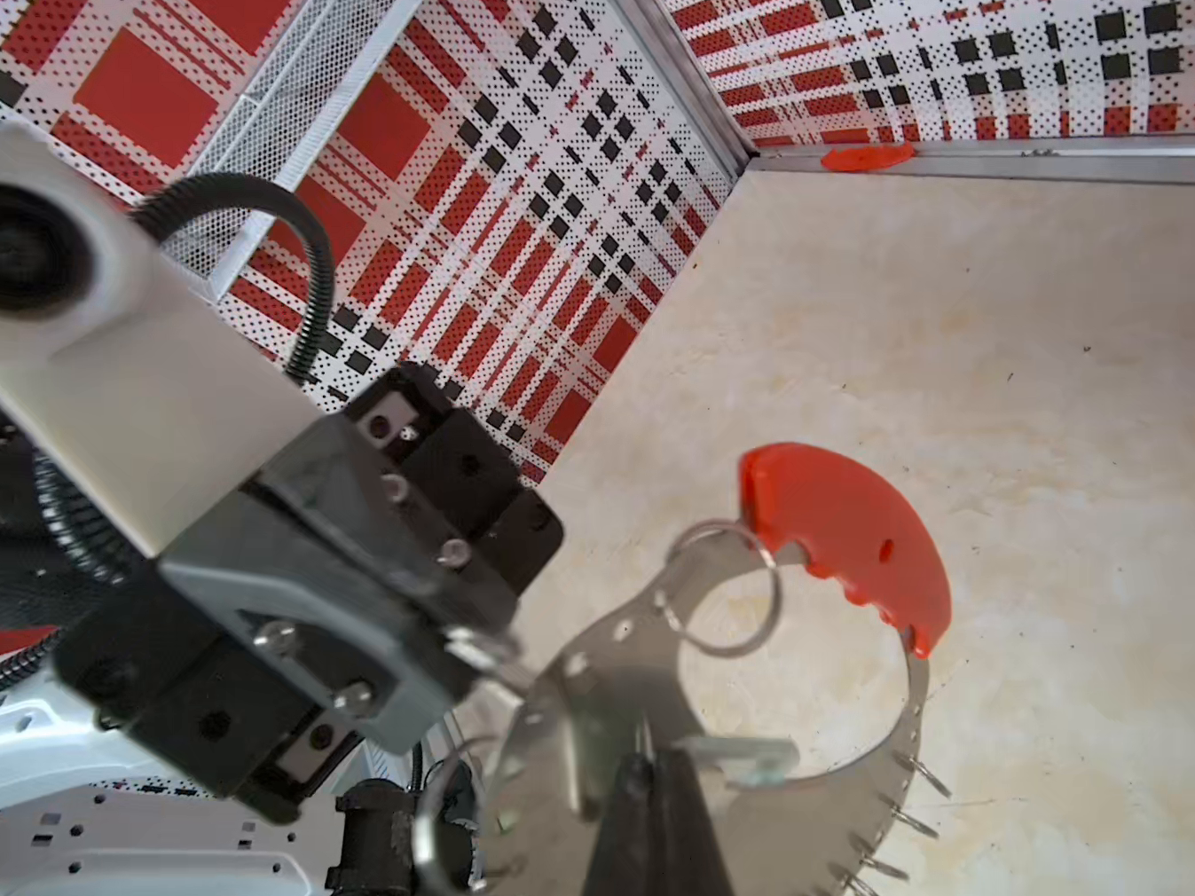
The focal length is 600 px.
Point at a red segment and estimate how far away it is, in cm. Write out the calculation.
Pixel: (160, 117)
Edges: (124, 133), (172, 65)
Apparent size = √((172 − 124)² + (133 − 65)²) = 83 px
Physical size ≈ 6.6 cm
Distance from the camera = focal length × physical size ÷ apparent size = 600 × 6.6 ÷ 83 = 47.7 cm
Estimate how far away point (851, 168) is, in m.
0.656
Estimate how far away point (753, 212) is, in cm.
72.2
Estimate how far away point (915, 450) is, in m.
0.462
